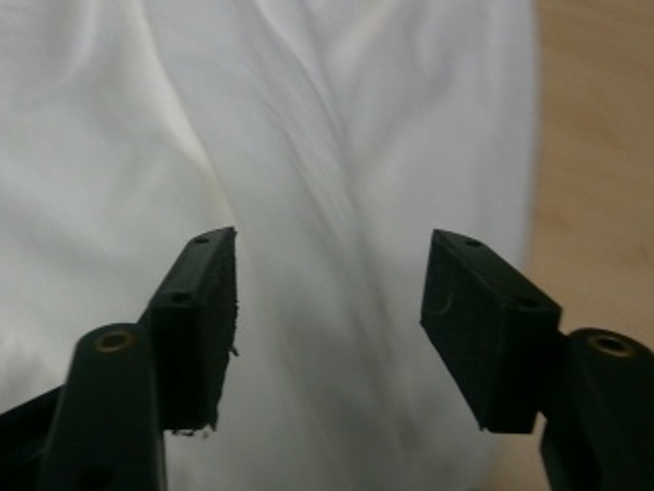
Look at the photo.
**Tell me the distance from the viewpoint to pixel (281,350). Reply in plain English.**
Looks like 147mm.

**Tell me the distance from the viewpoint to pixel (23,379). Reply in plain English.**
Looks like 135mm.

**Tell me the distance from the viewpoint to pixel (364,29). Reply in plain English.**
Looks like 239mm.

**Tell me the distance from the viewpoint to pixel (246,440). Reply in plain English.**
Looks like 133mm.

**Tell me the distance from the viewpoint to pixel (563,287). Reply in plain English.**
Looks like 172mm.

